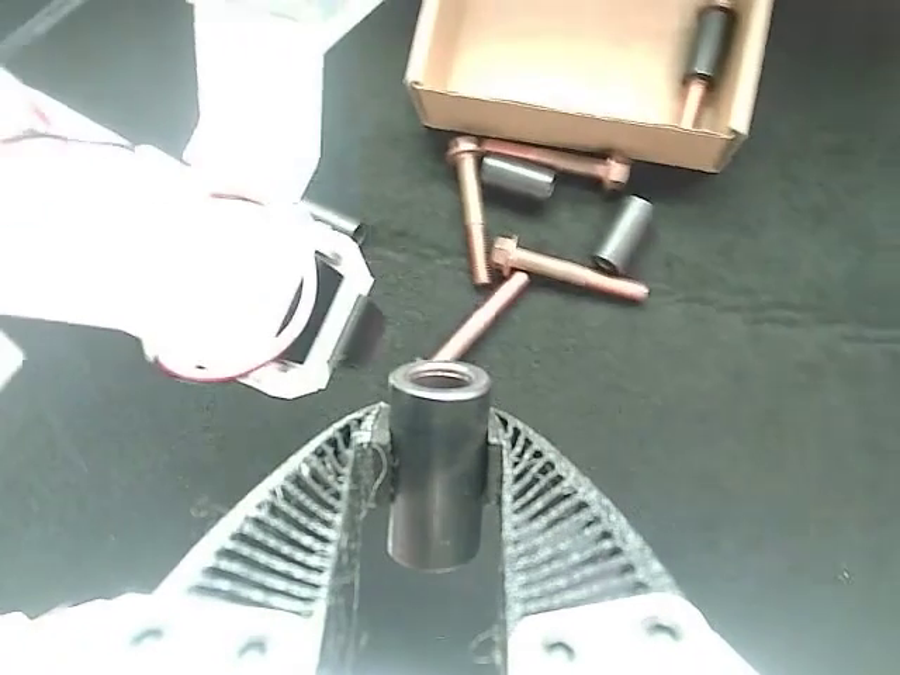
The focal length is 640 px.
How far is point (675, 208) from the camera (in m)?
0.311
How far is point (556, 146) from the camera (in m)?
0.315
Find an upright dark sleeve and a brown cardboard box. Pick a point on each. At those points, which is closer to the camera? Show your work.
Upright dark sleeve: at (438, 485), depth ≈ 11.7 cm
Brown cardboard box: at (563, 118), depth ≈ 29.0 cm
Comparison: 11.7 < 29.0
Closer to the camera: upright dark sleeve
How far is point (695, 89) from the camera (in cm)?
30.2
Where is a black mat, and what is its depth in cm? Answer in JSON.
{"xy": [731, 423], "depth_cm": 28.7}
